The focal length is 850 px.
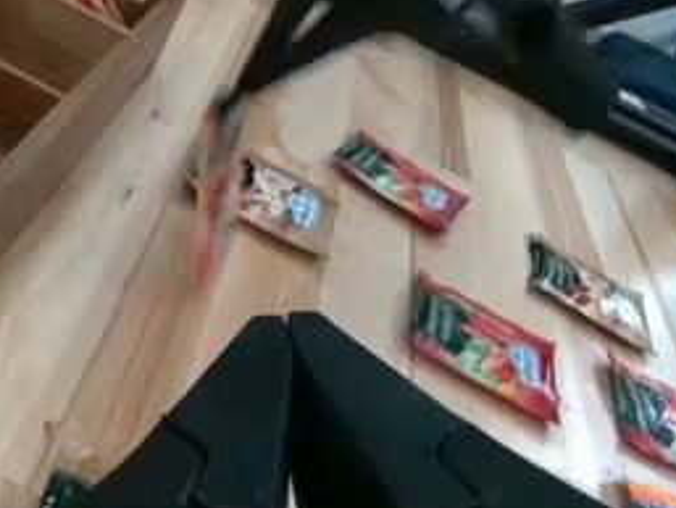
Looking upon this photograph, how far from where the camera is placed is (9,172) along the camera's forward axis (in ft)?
0.82

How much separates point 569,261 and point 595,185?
0.17m

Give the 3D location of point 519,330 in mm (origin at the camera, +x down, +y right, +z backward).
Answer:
(37, 86, -433)

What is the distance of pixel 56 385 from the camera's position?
26.5 centimetres

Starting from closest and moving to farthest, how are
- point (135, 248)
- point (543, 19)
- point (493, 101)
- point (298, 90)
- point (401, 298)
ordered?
point (543, 19) → point (135, 248) → point (401, 298) → point (298, 90) → point (493, 101)

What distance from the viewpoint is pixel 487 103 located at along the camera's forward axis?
70.5 centimetres

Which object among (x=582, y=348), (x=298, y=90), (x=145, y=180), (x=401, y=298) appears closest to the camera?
(x=145, y=180)

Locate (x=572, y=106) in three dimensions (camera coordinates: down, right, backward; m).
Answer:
(-0.051, 0.080, -0.308)

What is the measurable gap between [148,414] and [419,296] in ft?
0.57

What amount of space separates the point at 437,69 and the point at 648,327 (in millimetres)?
292

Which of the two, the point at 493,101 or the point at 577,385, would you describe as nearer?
the point at 577,385

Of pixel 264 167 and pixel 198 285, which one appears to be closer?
pixel 198 285

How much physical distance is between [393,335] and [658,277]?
28.1 cm

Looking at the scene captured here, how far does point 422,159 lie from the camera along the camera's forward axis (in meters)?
0.55

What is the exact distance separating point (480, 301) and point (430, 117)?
206 millimetres

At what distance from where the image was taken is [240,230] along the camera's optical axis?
38.3cm

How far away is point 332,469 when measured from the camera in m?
0.08

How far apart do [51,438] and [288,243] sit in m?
0.17

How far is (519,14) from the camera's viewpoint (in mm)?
299

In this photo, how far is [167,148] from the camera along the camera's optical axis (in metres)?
0.40

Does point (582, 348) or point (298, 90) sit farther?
point (298, 90)

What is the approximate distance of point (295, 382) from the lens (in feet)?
0.28

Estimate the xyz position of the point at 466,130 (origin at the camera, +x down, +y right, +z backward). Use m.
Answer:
(-0.089, 0.090, -0.630)
